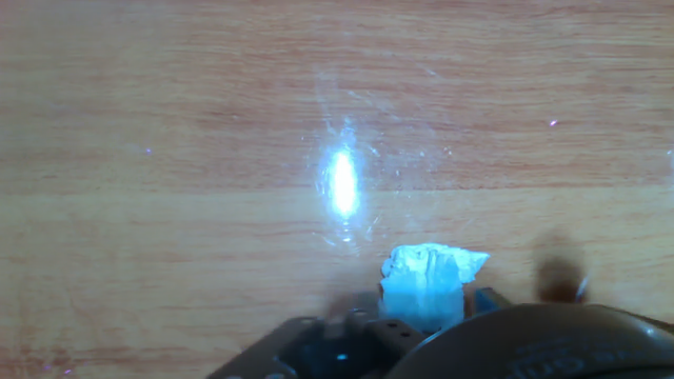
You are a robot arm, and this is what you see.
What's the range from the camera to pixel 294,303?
25.7 cm

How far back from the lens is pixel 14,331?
25.7 cm

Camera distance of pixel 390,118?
26.7 cm

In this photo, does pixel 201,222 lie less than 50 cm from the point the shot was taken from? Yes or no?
yes

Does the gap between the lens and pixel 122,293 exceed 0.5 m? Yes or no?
no

